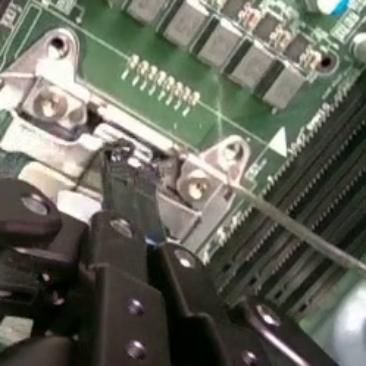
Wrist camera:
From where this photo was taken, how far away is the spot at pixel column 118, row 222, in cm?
13 centimetres

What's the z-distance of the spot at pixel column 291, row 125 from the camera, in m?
0.17 metres

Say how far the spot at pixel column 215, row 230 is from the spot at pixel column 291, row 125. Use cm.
4 centimetres

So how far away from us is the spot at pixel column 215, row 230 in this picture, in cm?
18 centimetres

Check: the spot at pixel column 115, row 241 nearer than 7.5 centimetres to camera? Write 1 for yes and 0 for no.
0

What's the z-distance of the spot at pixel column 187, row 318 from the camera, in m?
0.11 metres

